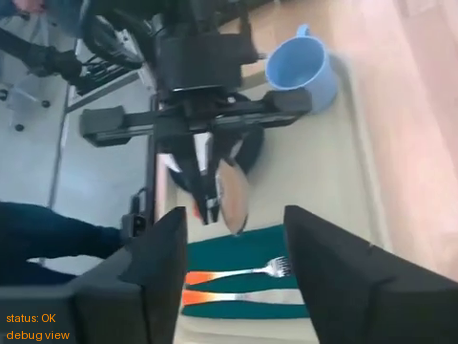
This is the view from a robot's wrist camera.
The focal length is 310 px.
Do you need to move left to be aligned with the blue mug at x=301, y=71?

Nope.

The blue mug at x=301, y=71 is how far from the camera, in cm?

48.4

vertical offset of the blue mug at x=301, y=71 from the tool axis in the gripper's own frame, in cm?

3.3 up

